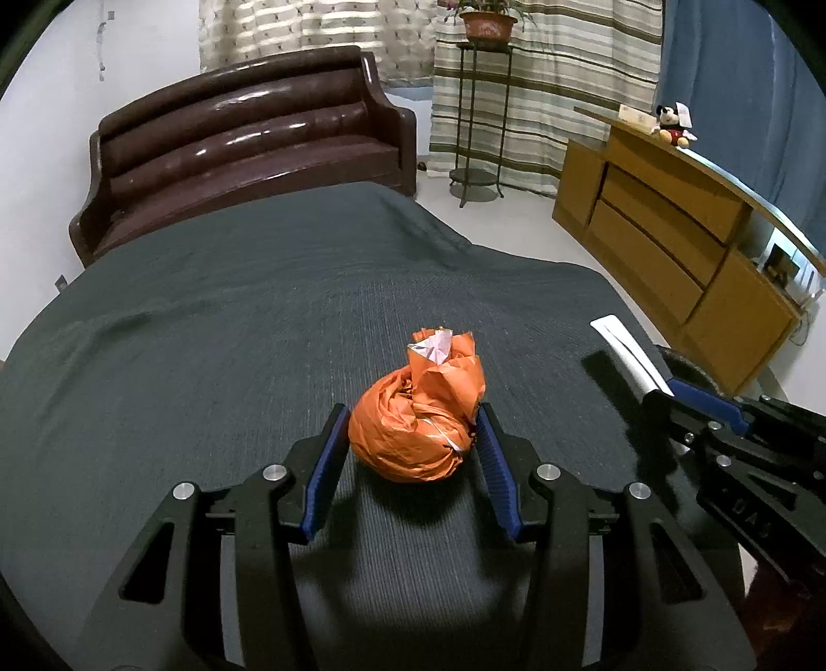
Prompt: How wide does the crumpled orange bag @ (418,424) measure (mm)? Just the number.
Response: 39

Prompt: How far is the whole bench @ (250,142) from me, looking through this camera (mm)? Just the number.
Response: 1375

Prompt: What is the depth value of the crumpled orange bag @ (418,424) (mm)? Just the number.
Response: 101

